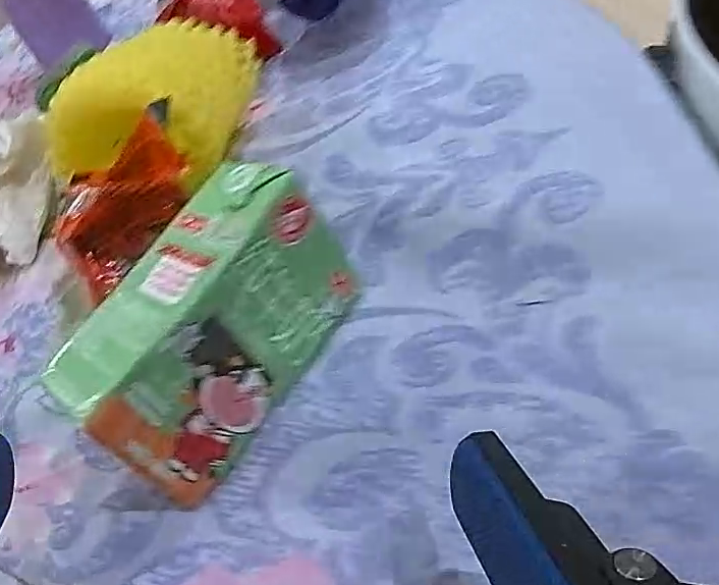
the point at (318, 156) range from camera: 23.7 centimeters
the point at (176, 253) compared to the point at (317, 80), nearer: the point at (176, 253)
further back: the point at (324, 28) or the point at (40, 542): the point at (324, 28)
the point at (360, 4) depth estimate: 32.6 centimeters
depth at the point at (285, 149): 24.7 centimeters
